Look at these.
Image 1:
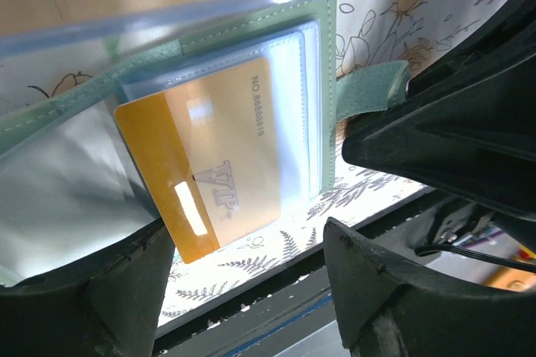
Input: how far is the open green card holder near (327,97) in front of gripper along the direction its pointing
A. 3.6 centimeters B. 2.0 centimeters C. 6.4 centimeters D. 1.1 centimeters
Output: A
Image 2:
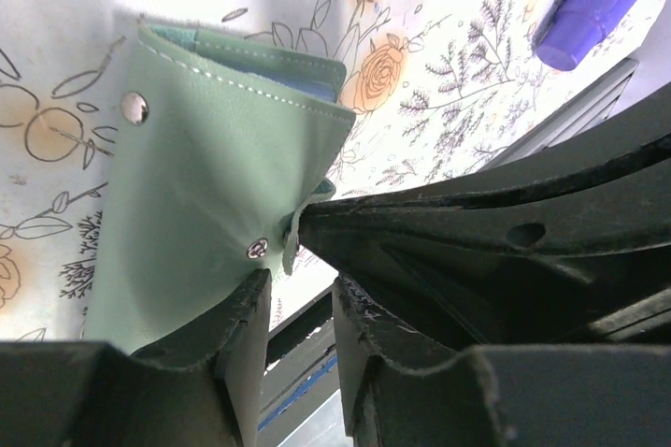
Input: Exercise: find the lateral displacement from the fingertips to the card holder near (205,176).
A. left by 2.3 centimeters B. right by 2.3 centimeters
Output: A
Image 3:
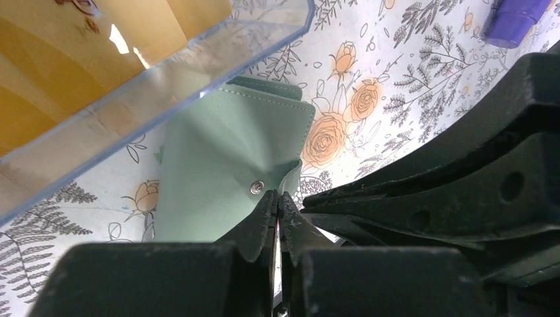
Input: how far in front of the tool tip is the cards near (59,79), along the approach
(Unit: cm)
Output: 1.3 centimeters
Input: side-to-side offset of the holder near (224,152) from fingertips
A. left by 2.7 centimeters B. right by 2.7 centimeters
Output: A
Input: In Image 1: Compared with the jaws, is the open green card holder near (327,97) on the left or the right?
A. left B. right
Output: B
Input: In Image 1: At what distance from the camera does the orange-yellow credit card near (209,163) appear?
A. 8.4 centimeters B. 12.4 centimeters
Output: B
